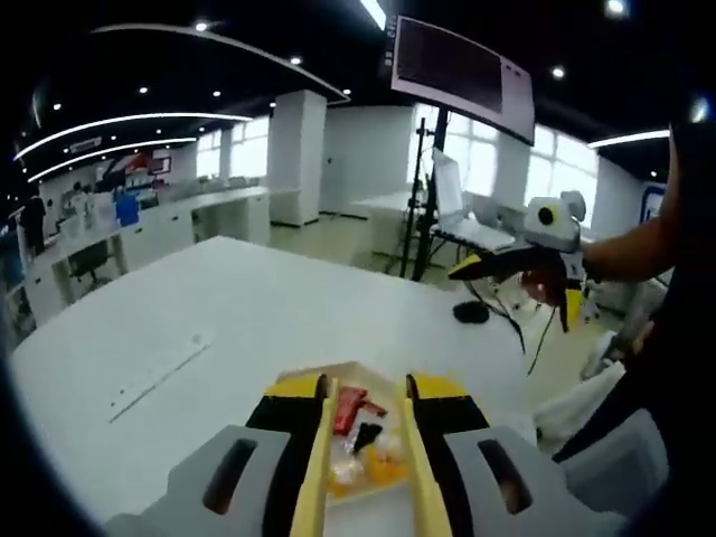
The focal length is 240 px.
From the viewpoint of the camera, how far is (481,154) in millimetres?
3633

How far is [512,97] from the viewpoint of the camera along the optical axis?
53.9 centimetres

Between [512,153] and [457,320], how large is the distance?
4.520 metres

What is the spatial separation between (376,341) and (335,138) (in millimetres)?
4986

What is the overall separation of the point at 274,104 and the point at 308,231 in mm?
3015

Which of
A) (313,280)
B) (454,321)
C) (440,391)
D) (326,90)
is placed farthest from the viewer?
(326,90)

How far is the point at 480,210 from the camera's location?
3.764 meters

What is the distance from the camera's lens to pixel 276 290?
56.8 cm

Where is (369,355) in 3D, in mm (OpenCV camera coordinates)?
(6, 143, 396)

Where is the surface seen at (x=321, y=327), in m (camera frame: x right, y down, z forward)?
(-0.088, 0.108, 0.457)

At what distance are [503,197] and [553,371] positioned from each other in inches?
138.24

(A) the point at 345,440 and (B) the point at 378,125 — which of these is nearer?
(A) the point at 345,440

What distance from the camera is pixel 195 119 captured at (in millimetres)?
3536

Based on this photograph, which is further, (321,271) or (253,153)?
(253,153)

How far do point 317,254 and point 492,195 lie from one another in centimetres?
335.3

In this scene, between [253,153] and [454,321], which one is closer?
[454,321]

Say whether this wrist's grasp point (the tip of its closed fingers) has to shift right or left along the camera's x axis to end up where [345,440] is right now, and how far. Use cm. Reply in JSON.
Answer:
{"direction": "left", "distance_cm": 2.2}

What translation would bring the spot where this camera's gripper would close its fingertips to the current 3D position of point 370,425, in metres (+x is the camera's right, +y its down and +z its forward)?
(0.008, 0.134, 0.119)

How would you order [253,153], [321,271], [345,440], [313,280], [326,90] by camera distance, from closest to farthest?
1. [345,440]
2. [313,280]
3. [321,271]
4. [326,90]
5. [253,153]

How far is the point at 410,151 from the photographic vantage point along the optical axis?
4.026 m

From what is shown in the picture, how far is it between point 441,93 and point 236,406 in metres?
0.856

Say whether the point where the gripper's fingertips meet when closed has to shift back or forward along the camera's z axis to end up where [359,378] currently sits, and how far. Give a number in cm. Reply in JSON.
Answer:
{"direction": "forward", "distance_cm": 20.3}

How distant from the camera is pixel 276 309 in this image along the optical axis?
495 mm

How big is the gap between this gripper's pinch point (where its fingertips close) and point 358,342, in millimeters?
311

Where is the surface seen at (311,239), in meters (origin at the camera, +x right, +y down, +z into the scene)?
(-0.823, -0.498, 3.487)

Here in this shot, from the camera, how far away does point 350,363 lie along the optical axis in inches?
13.09

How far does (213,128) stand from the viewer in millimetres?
4210
